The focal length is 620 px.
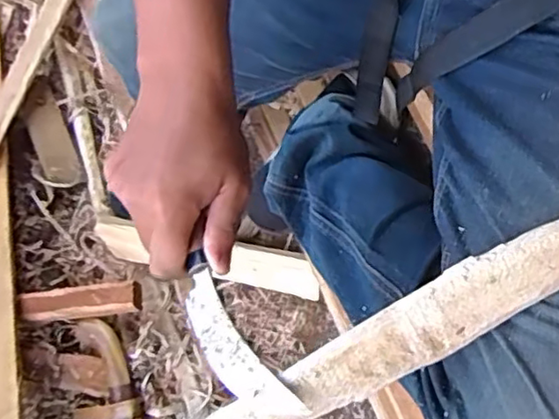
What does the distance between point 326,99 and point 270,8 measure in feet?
0.379

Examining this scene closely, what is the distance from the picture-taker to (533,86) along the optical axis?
377mm

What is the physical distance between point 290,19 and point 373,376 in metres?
0.308

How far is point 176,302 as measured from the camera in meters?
1.083

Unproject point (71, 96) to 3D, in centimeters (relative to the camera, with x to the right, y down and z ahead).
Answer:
(-34.4, -19.9, 124.3)

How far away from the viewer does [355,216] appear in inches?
21.21

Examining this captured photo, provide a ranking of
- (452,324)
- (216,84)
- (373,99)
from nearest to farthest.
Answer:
(452,324) < (216,84) < (373,99)

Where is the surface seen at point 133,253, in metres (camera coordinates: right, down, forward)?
(-0.216, 0.073, 1.085)

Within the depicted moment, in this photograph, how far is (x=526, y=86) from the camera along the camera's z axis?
38.0cm

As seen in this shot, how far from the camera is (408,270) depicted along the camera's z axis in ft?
1.467

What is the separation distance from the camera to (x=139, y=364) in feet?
3.403

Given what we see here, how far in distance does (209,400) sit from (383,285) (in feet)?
2.080

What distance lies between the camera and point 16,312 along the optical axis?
3.431 ft

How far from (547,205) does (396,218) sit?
0.525ft

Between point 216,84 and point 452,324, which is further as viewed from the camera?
point 216,84

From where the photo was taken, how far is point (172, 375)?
3.409ft

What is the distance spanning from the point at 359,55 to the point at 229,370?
0.885 ft

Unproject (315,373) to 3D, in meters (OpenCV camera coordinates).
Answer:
(0.023, 0.093, 0.351)

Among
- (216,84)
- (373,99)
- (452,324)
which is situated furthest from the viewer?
(373,99)

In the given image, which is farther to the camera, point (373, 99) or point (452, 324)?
point (373, 99)

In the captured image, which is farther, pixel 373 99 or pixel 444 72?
pixel 373 99

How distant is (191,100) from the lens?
406mm

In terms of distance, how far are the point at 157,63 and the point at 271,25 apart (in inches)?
6.08
